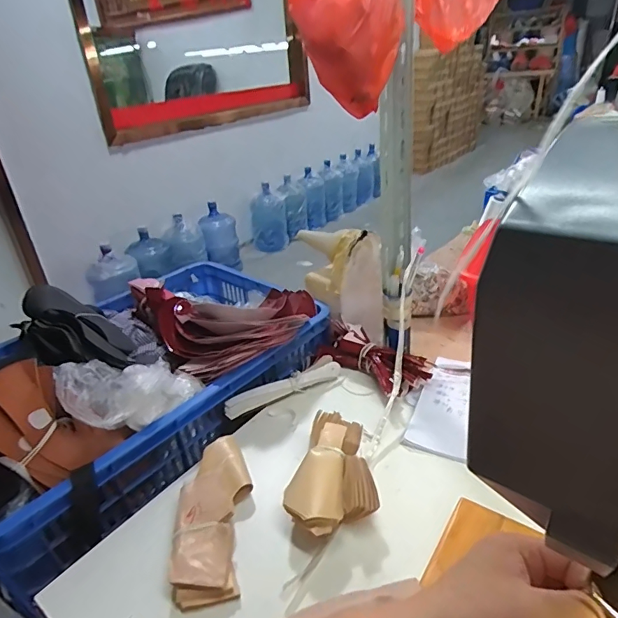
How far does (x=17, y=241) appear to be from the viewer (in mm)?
1954

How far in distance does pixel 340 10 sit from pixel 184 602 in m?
0.60

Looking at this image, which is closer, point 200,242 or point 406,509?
point 406,509

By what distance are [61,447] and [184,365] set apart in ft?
0.66

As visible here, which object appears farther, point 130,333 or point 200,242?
point 200,242

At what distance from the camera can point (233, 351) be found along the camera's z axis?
2.211 ft

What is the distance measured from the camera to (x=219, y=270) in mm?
1032

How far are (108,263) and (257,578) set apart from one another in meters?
1.91

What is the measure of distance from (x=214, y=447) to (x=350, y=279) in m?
0.37

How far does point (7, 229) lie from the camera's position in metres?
1.88

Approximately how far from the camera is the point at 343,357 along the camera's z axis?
74.5cm

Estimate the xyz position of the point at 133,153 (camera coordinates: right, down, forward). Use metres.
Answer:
(-0.873, -0.776, 2.261)

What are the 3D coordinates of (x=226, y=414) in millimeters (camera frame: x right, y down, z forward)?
(-121, 156, 668)

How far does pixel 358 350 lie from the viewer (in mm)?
741

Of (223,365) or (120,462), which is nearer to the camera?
(120,462)

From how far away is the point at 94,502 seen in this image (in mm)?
547

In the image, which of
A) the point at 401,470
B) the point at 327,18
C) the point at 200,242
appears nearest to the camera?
the point at 327,18

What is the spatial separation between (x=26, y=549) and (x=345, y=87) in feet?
2.09

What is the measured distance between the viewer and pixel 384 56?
51.4 centimetres

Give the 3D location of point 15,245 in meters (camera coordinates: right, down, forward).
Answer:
(-1.292, -0.278, 1.993)

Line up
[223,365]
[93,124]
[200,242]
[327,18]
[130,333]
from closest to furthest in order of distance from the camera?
[327,18], [223,365], [130,333], [93,124], [200,242]

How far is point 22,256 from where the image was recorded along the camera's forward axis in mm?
2091

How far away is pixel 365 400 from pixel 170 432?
0.29 meters
